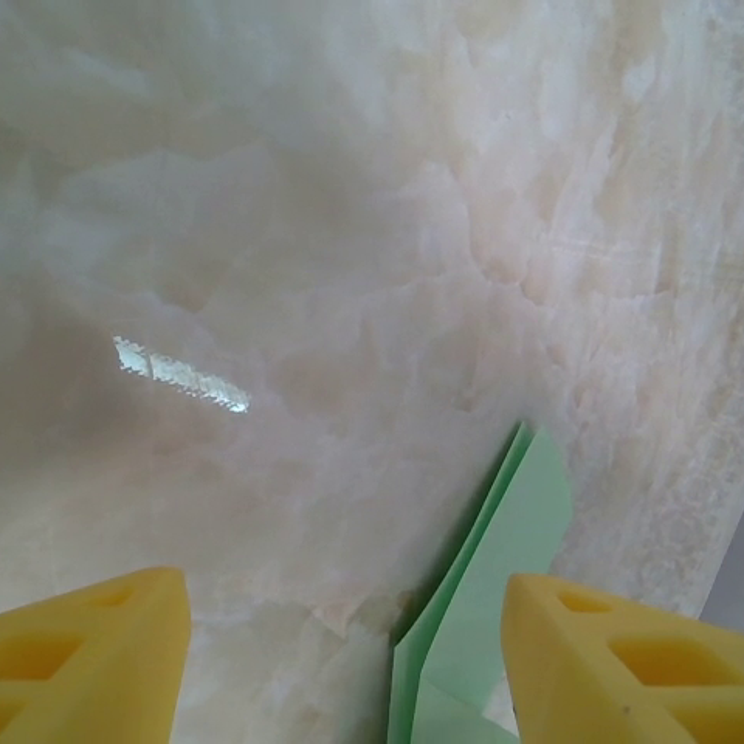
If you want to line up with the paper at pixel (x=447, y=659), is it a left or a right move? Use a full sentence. Relative to the gripper, the paper is on the right.
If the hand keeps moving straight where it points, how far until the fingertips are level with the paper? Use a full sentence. In the pointing direction, the distance still to close between the jaws and the paper is 10.0 cm.
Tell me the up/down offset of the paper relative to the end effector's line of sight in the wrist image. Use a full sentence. In the tool frame, the paper's up/down displacement from the approach line is 13.6 cm down.
